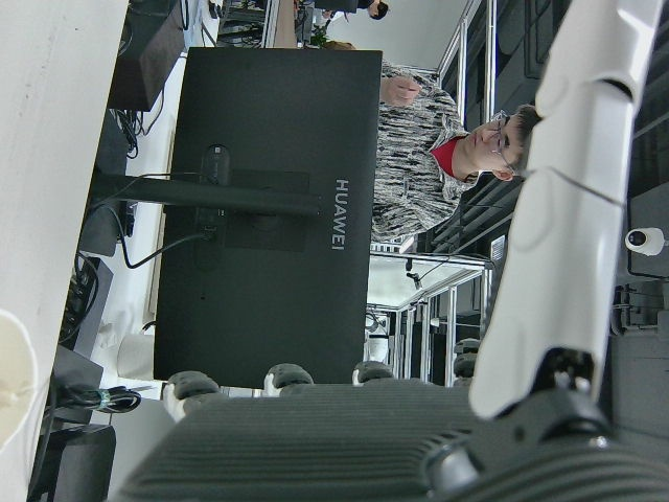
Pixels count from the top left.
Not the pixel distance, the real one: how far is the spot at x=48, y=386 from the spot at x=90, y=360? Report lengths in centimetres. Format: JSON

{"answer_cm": 19}

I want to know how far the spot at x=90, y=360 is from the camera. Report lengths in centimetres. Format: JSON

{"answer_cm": 68}

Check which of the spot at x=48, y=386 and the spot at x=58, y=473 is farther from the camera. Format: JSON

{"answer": "spot at x=58, y=473"}

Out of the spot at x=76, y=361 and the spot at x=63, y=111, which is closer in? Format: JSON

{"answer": "spot at x=63, y=111"}

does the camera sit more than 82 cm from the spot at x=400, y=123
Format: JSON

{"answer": true}

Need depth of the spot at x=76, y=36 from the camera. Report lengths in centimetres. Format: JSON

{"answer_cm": 48}

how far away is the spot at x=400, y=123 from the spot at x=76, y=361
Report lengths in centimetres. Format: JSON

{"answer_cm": 117}

